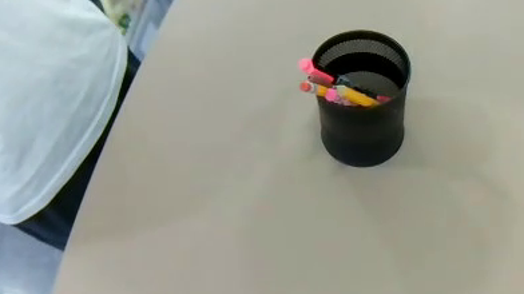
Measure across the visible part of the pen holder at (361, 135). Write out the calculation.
Real size ≈ 12.5 cm
Edge pixels: (361, 31), (361, 166)
Apparent size = 166 - 31 = 135 px
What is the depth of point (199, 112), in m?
0.51
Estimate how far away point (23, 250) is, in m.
1.55
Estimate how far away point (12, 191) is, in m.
0.57
